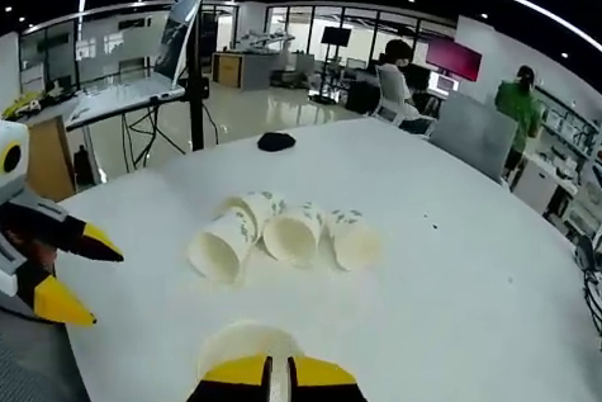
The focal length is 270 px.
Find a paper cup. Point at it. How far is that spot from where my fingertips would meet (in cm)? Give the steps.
Where the fingertips would meet: pixel (300, 333), depth ~ 12.8 cm
Paper cup: pixel (292, 233), depth ~ 33.8 cm
Forward = object depth - fingertip depth = 33.8 - 12.8 = 21.0 cm
Right of the fingertips ~ 0.7 cm
Down from the fingertips ~ -4.4 cm
Distance = sqrt(forward**2 + right**2 + down**2) = sqrt(21.0**2 + 0.7**2 + (-4.4)**2) = 21.5 cm
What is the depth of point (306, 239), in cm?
33.2
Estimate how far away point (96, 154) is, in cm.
217.5
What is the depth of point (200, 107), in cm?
66.4
